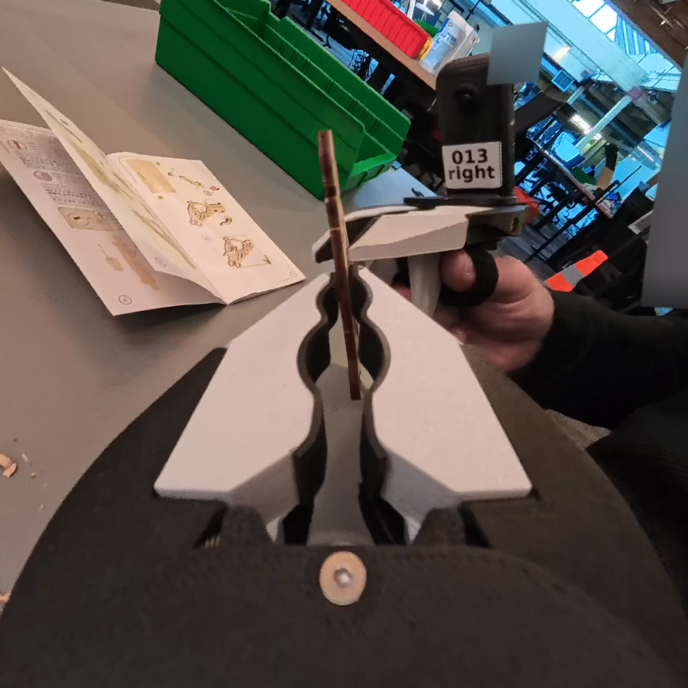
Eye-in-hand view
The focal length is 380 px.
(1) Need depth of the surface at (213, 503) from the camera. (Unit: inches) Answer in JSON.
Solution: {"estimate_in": 2.5}
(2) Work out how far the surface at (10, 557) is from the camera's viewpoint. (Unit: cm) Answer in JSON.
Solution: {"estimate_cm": 14.5}
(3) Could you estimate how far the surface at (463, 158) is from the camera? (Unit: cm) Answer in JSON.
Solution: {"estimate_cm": 24.6}
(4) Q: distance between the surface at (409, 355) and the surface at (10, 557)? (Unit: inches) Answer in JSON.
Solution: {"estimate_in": 6.4}
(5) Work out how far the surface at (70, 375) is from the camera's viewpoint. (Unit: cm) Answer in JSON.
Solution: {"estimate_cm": 18.9}
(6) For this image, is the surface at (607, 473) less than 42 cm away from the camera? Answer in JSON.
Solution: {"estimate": true}
